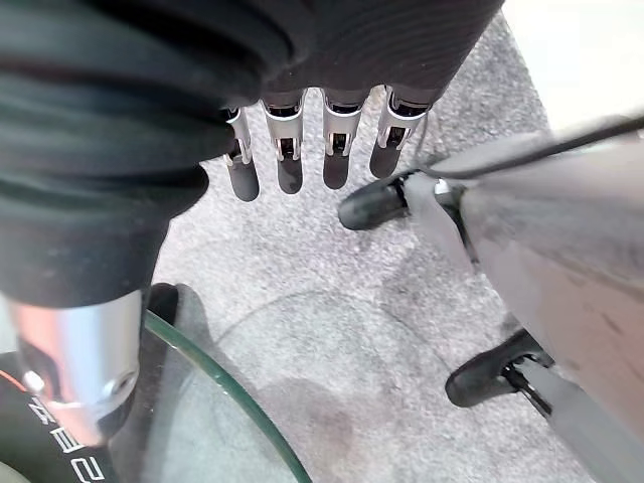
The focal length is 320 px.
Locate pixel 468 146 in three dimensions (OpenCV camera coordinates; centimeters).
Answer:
(25.3, -17.2, 50.4)

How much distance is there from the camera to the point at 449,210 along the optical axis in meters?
0.19

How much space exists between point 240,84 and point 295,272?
1.755 ft

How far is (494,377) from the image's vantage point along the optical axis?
1.700ft

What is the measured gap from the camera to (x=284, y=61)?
0.06 metres

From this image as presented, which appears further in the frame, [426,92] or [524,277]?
[524,277]

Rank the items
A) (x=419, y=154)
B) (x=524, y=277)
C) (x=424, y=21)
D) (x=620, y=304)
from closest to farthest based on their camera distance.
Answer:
(x=424, y=21)
(x=620, y=304)
(x=524, y=277)
(x=419, y=154)

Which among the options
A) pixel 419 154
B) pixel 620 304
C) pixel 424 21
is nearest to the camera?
pixel 424 21

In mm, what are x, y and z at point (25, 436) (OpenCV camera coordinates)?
(-207, 133, 235)

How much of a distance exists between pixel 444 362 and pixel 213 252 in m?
0.47

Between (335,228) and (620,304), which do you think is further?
(335,228)

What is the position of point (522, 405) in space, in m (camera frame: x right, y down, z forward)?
(0.378, 0.260, 0.563)

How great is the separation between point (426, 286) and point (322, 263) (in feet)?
0.60

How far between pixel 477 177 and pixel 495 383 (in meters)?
0.47

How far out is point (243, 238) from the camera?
592 mm

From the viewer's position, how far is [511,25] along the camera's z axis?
1.535 feet

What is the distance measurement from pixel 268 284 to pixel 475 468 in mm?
518

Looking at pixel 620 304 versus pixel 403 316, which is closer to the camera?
pixel 620 304

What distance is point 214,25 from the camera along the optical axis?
4.4cm

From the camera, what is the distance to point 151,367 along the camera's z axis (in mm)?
696

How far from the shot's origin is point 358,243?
557mm

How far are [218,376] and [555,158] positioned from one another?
0.703ft

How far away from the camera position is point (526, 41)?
0.47 meters
